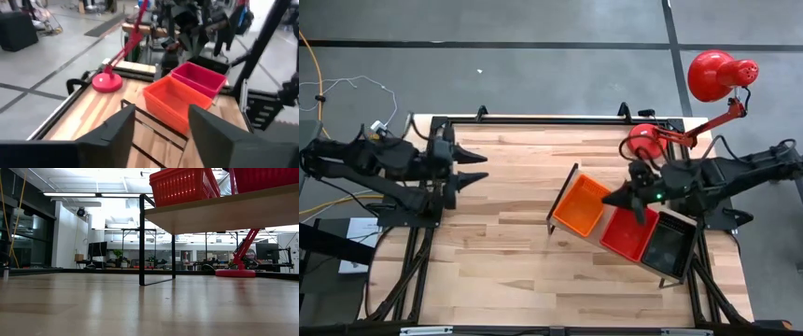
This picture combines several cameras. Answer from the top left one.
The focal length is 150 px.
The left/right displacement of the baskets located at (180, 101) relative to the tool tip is 8.1 centimetres right.
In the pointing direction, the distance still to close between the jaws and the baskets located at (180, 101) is 32.9 centimetres.
